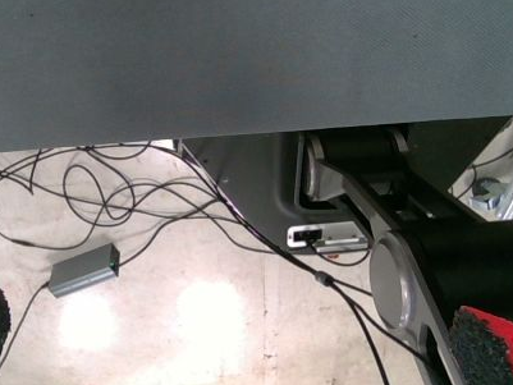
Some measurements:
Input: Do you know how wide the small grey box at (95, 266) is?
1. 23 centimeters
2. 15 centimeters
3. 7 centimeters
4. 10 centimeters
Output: 4
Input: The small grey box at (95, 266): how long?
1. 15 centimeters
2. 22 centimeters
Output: 2
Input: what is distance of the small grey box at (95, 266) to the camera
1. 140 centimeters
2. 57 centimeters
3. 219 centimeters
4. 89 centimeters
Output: 1
